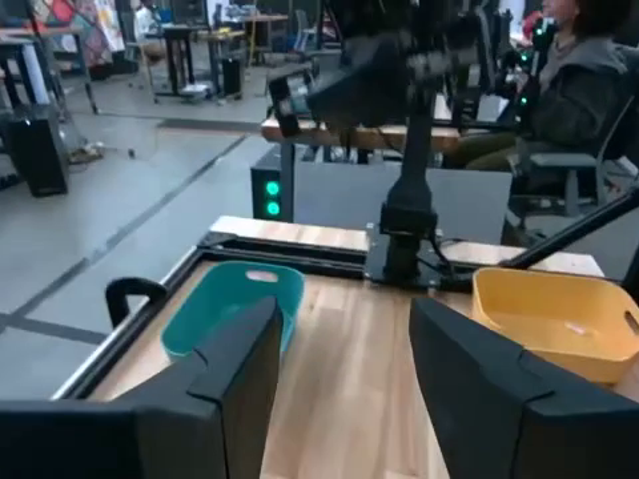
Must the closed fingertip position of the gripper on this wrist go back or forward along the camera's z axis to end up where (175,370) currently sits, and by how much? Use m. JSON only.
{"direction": "back", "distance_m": 0.043}

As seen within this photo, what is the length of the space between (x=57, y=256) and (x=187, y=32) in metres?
4.244

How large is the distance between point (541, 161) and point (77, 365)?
2118 mm

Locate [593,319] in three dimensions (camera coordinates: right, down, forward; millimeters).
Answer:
(401, 118, 633)

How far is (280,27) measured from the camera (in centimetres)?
610.1

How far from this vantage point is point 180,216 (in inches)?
120.12

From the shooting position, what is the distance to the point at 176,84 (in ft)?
19.455

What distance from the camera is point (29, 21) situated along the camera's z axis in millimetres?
4149

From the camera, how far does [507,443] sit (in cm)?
6.3

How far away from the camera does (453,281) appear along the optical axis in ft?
2.406

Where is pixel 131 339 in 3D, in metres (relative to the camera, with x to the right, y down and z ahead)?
(-0.271, 0.145, 0.613)

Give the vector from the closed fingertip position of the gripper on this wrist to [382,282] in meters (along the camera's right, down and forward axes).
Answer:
(0.100, 0.055, 0.634)

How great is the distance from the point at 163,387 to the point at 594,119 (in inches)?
85.40

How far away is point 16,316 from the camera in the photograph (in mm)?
2040

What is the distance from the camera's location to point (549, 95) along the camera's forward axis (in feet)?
5.921

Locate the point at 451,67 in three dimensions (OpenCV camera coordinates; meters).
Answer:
(0.096, -0.125, 0.315)

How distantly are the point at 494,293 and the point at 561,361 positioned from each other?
14.0cm

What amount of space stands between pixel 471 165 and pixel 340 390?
4.956ft

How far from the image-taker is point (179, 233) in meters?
2.827

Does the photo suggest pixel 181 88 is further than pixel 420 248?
Yes

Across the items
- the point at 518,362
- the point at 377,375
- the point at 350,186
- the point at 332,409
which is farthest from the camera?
the point at 350,186

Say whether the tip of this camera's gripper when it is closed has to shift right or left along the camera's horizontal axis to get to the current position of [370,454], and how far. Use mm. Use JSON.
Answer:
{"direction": "right", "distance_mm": 48}

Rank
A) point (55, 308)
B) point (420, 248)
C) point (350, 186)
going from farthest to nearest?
point (55, 308)
point (350, 186)
point (420, 248)

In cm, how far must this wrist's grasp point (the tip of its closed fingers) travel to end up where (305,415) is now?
44.9

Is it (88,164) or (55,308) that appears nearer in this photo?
(55,308)

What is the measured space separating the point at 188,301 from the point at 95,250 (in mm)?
2353
